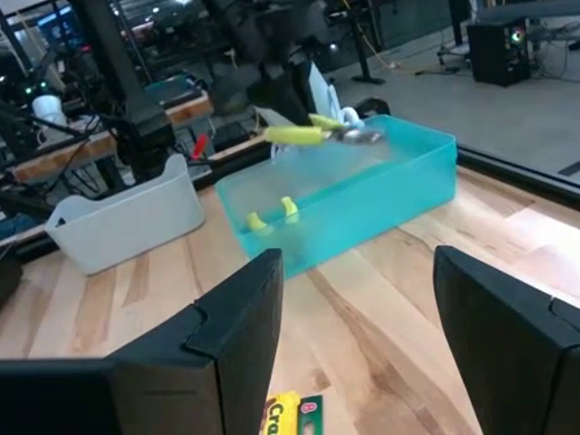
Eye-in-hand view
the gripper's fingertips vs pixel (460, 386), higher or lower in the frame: higher
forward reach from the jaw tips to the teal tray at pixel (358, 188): 297 millimeters
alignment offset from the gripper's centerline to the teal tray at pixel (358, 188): 21 millimeters right / 81 millimeters down
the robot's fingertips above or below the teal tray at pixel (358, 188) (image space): below
